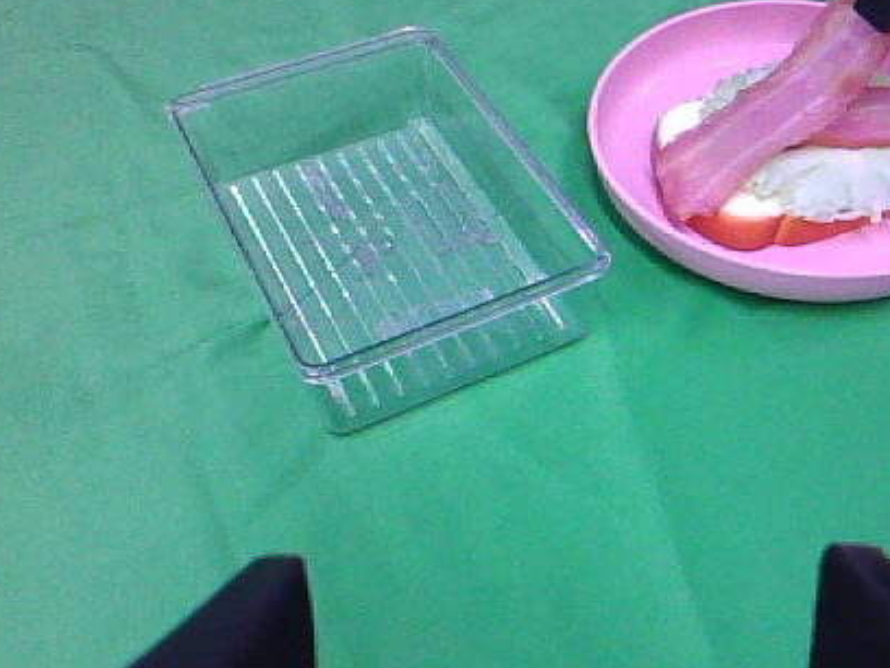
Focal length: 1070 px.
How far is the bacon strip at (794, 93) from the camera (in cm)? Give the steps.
Real size ≈ 12.3 cm
Edges: (666, 207), (871, 26)
Size in the image = √((871 − 666)² + (207 − 26)²) = 273 px
Depth = focal length × real size / size in the image = 1070 × 12.3 / 273 = 48.2 cm
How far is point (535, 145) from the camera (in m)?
0.559
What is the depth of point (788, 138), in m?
0.507
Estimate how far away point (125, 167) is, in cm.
54.6
